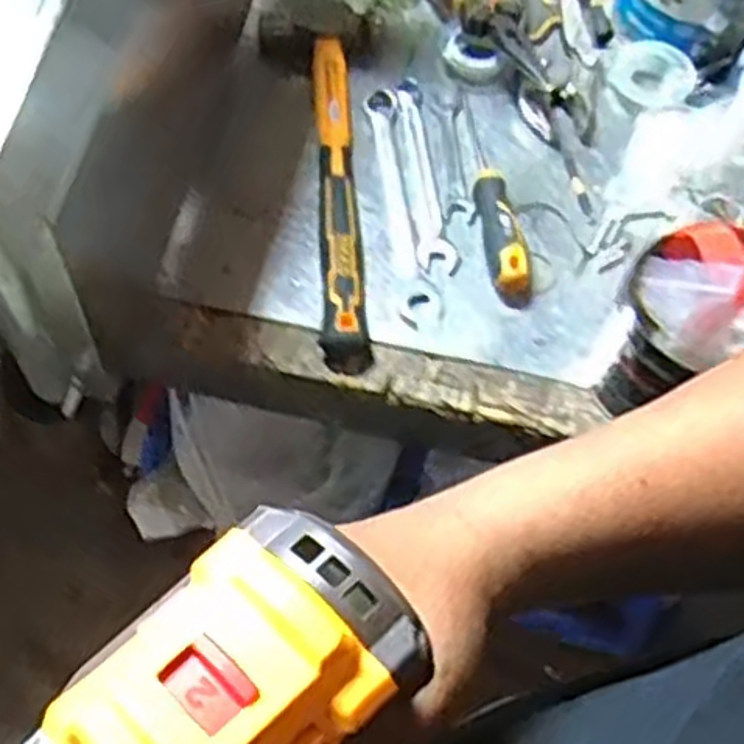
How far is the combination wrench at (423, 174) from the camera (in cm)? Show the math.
Edges: (397, 84), (443, 277)
True size parallel to the image plane ~ 15.1 cm
Apparent size = sqrt((443 - 397)**2 + (277 - 84)**2) = 198 px
Focal length ~ 970 px
Depth = focal length * true size / apparent size = 970 * 15.1 / 198 = 74.0 cm
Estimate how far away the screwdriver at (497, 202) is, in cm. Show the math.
Edges: (463, 97), (519, 308)
True size parallel to the image plane ~ 16.1 cm
Apparent size = sqrt((519 - 463)**2 + (308 - 97)**2) = 218 px
Depth = focal length * true size / apparent size = 970 * 16.1 / 218 = 71.6 cm
